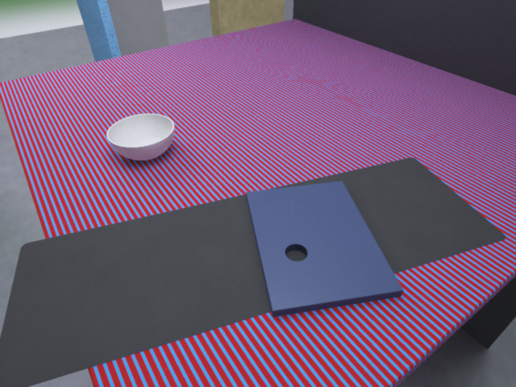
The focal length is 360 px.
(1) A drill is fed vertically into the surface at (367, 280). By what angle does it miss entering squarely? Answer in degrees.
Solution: about 0°
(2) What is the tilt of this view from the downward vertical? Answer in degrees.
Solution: about 49°
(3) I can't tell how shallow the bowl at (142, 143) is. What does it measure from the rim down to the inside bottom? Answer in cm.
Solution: about 3.9 cm
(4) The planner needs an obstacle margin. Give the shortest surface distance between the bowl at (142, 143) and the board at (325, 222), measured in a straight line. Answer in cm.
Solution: about 17.7 cm
